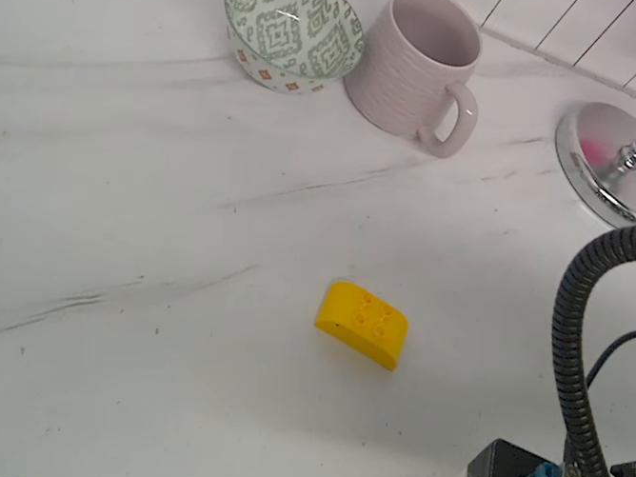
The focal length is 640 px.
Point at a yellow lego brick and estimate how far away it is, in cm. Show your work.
Position in the image: (357, 319)
Edges: (324, 298), (402, 345)
Span in the image = √((402 − 324)² + (345 − 298)²) = 91 px
Actual span ≈ 6.1 cm
Distance = focal length × actual span / span in the image = 640 × 6.1 / 91 = 42.9 cm
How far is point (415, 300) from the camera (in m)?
0.481
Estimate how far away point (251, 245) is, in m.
0.447
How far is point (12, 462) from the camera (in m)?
0.322
